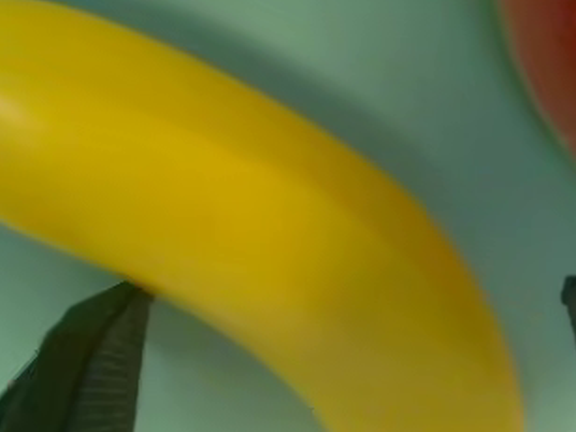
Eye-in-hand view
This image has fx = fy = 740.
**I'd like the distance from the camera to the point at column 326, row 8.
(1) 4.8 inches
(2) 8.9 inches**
(1) 4.8 inches

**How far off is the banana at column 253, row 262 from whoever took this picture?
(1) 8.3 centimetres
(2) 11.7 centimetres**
(2) 11.7 centimetres

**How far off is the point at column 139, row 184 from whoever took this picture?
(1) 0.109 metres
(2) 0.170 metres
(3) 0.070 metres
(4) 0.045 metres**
(1) 0.109 metres

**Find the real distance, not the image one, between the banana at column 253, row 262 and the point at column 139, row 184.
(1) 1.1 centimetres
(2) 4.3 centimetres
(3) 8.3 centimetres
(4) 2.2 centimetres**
(4) 2.2 centimetres

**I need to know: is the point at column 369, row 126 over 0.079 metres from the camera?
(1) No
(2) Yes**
(2) Yes

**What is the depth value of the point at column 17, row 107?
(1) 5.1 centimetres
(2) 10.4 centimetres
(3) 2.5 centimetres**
(2) 10.4 centimetres

